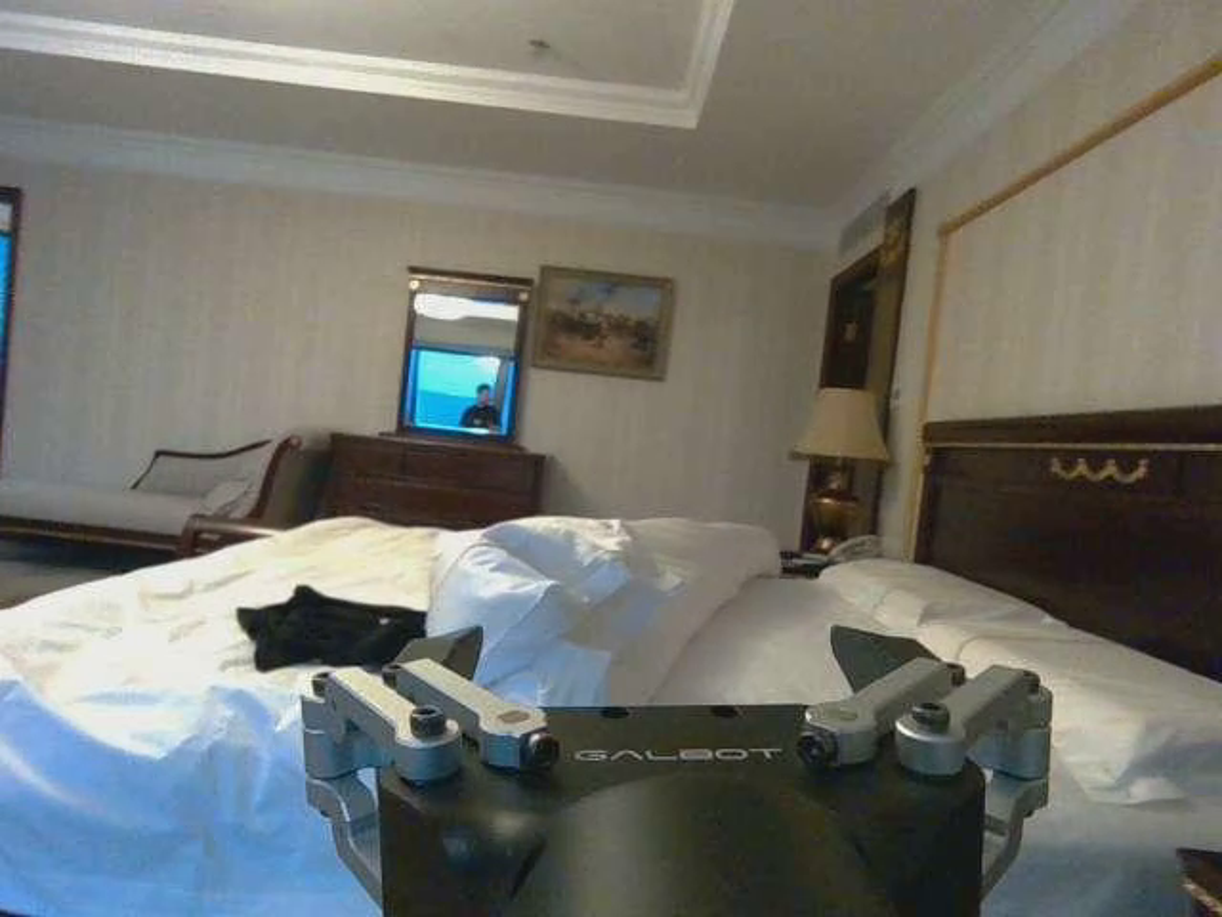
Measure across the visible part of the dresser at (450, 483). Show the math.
Real size ≈ 111.2 cm
Edges: (329, 474), (540, 491)
Size in pixels = √((540 - 329)² + (491 - 474)²) = 212 px
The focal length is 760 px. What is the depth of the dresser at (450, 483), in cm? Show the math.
Depth = focal length · real size / size in pixels = 760 · 111.2 / 212 = 398.6 cm
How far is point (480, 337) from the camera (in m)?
4.398
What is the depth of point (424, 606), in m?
1.517
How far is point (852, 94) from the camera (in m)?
3.056
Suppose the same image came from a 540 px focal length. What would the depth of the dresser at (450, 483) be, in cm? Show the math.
Depth = focal length · real size / size in pixels = 540 · 111.2 / 212 = 283.2 cm
